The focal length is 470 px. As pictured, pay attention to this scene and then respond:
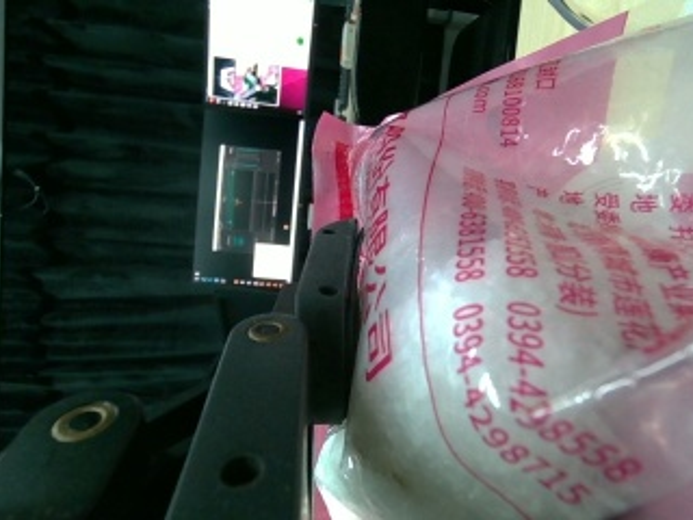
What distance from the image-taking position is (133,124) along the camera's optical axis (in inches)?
85.01

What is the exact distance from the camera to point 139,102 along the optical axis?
2.153 metres

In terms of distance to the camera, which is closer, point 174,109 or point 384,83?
point 384,83

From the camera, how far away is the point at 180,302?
7.256ft

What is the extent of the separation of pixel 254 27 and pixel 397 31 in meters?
0.860

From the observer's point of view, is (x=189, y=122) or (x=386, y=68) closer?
(x=386, y=68)

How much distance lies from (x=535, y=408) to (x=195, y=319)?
7.486ft

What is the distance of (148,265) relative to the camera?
220.2cm

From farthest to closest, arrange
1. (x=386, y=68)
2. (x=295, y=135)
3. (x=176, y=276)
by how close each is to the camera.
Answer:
(x=176, y=276) > (x=295, y=135) > (x=386, y=68)

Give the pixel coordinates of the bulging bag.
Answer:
(592, 282)

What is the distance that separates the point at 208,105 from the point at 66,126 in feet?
2.558

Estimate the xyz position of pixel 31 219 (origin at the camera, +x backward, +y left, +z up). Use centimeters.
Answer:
(-219.7, 140.3, 17.9)

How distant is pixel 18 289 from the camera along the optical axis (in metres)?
2.223

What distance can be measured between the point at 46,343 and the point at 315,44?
5.873 ft

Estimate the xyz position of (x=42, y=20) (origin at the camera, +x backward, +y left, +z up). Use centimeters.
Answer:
(-213.4, 131.7, 104.1)

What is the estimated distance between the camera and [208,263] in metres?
1.887

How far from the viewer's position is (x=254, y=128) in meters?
1.859

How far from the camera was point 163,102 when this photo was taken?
7.066ft
